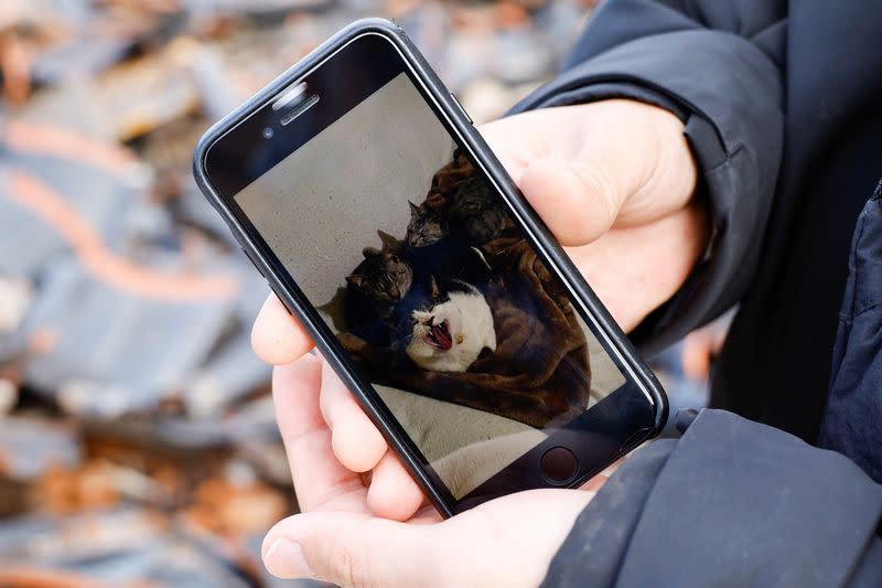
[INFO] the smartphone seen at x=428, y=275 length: 149 millimeters
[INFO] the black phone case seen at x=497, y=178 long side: 149 millimeters
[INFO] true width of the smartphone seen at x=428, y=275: 75 millimeters
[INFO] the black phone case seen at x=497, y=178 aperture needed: 76 millimeters
